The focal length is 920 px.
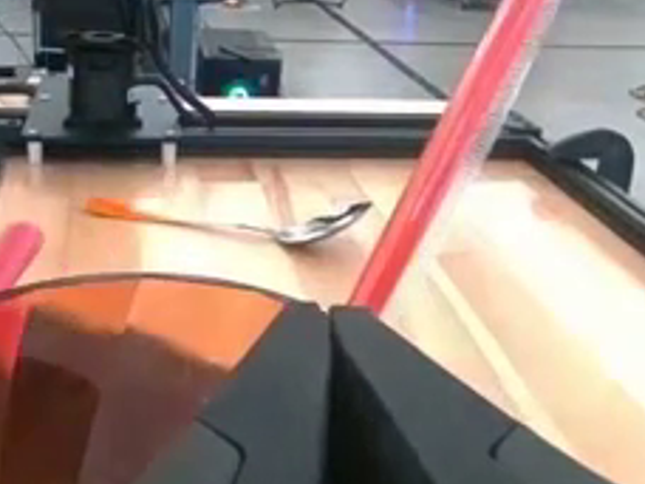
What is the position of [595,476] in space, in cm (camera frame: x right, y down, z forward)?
(1.9, 1.7, 6.9)

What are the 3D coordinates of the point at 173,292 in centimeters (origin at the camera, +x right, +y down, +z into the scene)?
(-3.1, 1.1, 19.0)

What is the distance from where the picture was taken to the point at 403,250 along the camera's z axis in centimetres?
17.4

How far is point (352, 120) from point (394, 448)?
869mm

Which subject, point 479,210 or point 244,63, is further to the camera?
point 244,63

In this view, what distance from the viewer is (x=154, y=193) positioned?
0.74 m

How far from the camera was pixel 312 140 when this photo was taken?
0.88 m

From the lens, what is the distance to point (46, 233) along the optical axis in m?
0.65

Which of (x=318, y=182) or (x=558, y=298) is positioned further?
(x=318, y=182)

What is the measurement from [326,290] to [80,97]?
0.32 metres

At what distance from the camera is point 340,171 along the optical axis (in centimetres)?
83.1

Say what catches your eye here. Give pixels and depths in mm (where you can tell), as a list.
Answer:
- orange cup [43, 411]: 190 mm
- red straw [507, 15]

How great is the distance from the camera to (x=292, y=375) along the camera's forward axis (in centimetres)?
8.5

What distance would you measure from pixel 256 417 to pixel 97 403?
0.13 m

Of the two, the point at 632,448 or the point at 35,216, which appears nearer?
the point at 632,448

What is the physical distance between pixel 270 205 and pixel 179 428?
1.821 ft

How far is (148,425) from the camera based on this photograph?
7.59 inches

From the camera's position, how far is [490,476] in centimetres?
6.8
